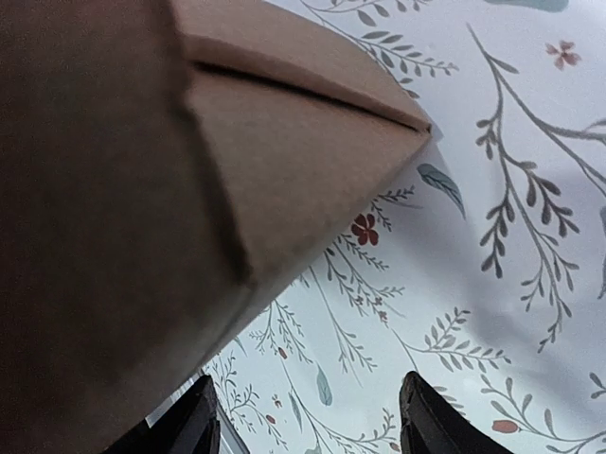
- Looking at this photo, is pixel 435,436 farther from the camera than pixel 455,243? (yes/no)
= No.
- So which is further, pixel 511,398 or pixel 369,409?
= pixel 369,409
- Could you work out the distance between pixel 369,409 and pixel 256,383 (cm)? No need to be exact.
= 10
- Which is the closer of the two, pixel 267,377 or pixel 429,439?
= pixel 429,439
